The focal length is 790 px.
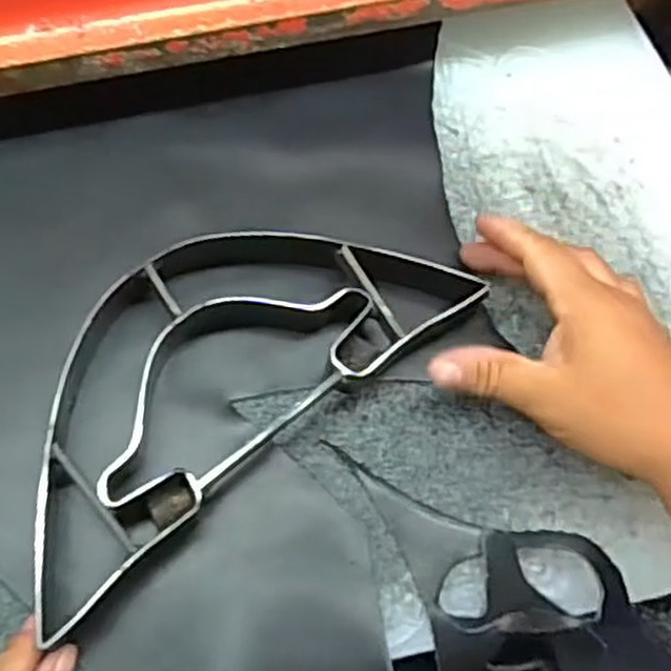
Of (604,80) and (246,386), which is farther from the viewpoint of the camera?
(604,80)

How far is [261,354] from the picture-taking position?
42.5 centimetres

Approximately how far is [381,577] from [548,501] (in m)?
0.09

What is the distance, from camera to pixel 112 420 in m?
0.40

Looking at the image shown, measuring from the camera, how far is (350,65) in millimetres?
493

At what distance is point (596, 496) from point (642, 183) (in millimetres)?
191

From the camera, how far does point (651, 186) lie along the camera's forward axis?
492 millimetres

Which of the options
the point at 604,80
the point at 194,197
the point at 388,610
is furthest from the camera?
the point at 604,80

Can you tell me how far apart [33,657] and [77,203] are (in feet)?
0.78

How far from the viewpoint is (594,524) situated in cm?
41.8

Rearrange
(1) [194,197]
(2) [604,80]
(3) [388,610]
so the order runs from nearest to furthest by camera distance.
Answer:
1. (3) [388,610]
2. (1) [194,197]
3. (2) [604,80]

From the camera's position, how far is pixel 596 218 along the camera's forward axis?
1.582ft

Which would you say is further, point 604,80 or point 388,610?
point 604,80

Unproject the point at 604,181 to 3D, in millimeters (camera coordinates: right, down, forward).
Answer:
(157, -94, 491)

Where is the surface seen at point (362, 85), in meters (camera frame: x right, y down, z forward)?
(0.016, -0.162, 0.504)

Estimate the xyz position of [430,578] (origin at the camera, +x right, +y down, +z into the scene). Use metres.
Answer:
(0.042, 0.111, 0.395)

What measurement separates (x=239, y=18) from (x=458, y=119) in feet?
0.50

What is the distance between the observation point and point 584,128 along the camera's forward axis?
50.2 cm

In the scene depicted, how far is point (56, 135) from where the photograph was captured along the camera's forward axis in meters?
0.46

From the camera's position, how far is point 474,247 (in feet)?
1.46

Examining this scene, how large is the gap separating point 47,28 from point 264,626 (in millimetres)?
321

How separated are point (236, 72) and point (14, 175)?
15.1cm
